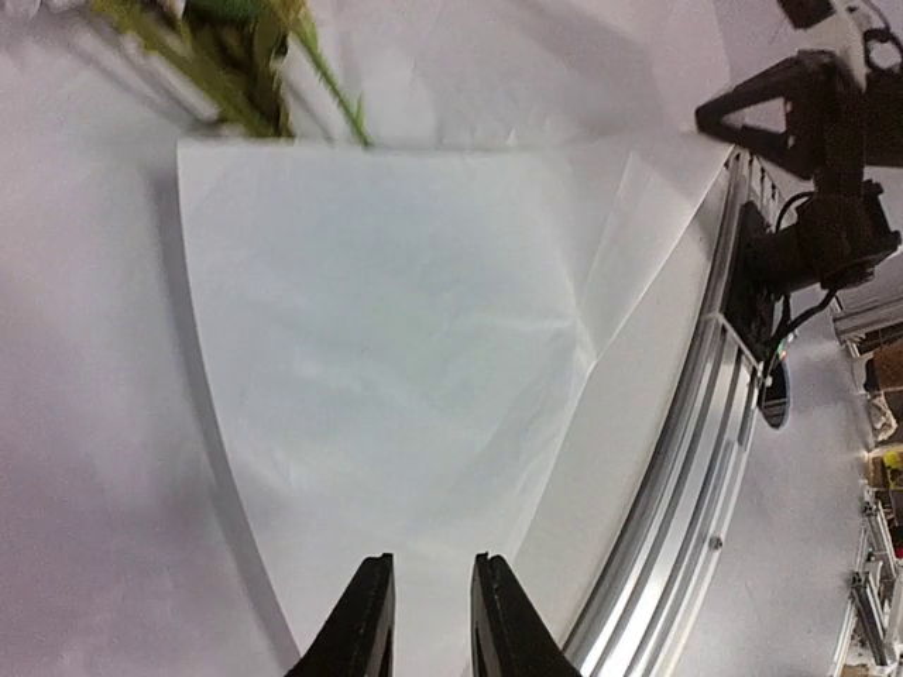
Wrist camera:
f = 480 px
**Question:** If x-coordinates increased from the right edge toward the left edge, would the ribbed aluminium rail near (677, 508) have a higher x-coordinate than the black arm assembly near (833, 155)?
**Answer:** yes

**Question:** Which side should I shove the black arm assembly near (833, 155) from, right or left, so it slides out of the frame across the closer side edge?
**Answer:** left

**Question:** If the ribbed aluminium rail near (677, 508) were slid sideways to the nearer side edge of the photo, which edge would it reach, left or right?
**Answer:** right

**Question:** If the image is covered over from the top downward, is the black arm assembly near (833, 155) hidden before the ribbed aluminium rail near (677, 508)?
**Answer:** yes

